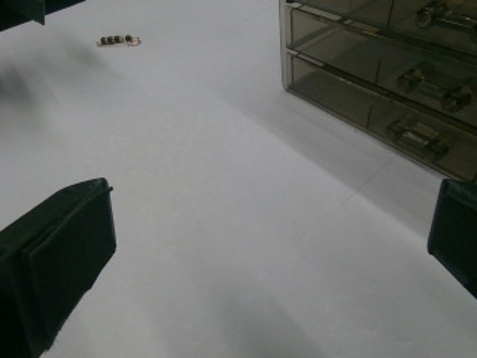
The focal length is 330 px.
Suppose we store range-from-camera for the drawer handle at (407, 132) and the beaded safety pin. Which gets the maximum of the two ranges, the beaded safety pin or the drawer handle?
[A] the beaded safety pin [B] the drawer handle
=> A
Someone faces the lens and wants the beaded safety pin. Starting from the drawer handle, which way should they reach, their right or left?
[A] right [B] left
=> A
Approaching the beaded safety pin to sweep it apart from the drawer handle: come at it from the left or right, in camera terms?
[A] left [B] right
=> B
Suppose the beaded safety pin and the drawer handle were aligned directly in front of the lens, one behind the other. Which would hide the other, the drawer handle or the beaded safety pin?
[A] the beaded safety pin [B] the drawer handle
=> B
